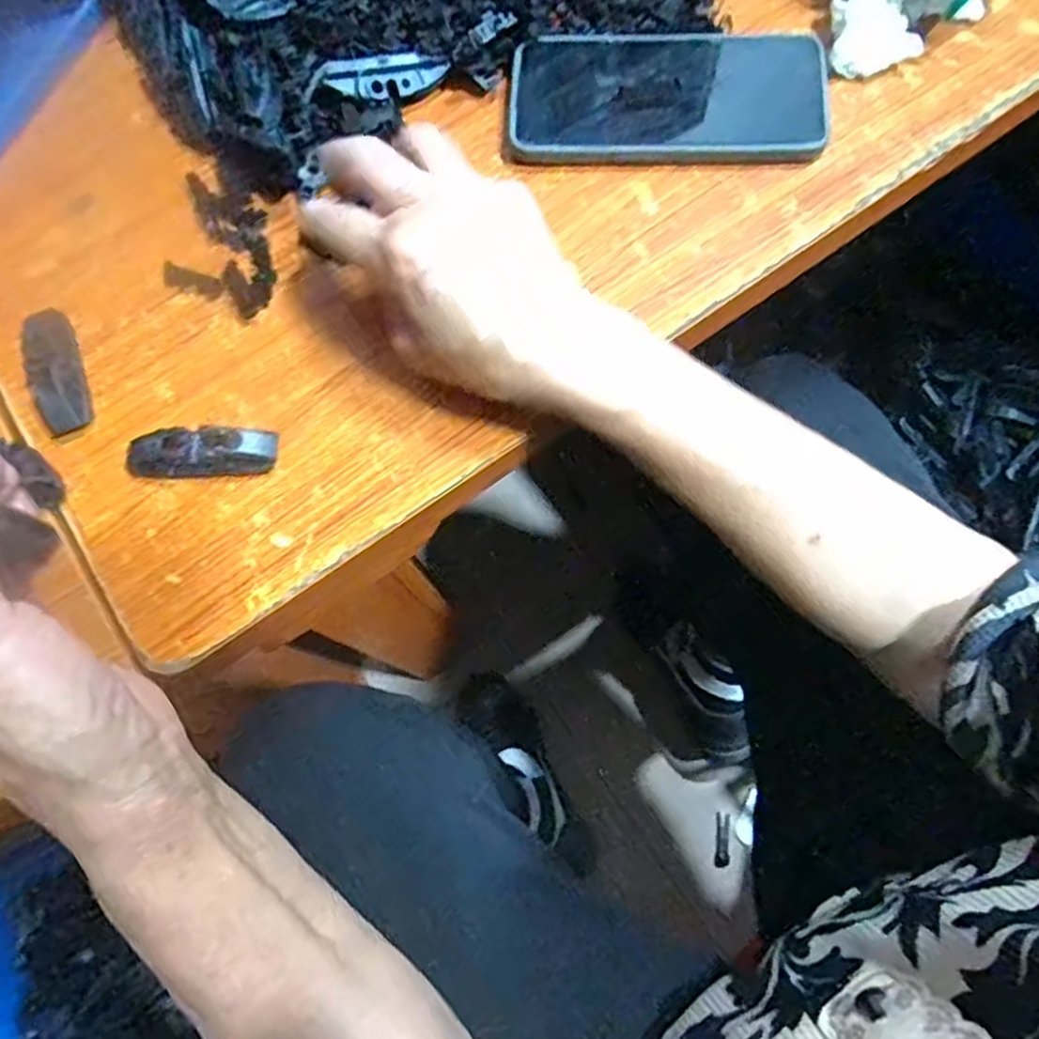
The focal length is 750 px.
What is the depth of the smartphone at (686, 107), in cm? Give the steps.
Edges: (509, 101), (828, 97)
Physical span across the line of sight ≈ 16.8 cm
Span in pixels = √((828 - 509)² + (101 - 97)²) = 319 px
Depth = focal length × physical span / span in pixels = 750 × 16.8 / 319 = 39.5 cm
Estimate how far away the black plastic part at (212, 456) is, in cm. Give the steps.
Edges: (126, 455), (278, 449)
Physical span across the line of sight ≈ 7.3 cm
Span in pixels = √((278 - 126)² + (455 - 449)²) = 152 px
Depth = focal length × physical span / span in pixels = 750 × 7.3 / 152 = 36.0 cm
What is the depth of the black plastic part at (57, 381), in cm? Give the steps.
Edges: (40, 311), (70, 434)
Physical span across the line of sight ≈ 6.4 cm
Span in pixels = √((70 - 40)² + (434 - 311)²) = 127 px
Depth = focal length × physical span / span in pixels = 750 × 6.4 / 127 = 37.8 cm
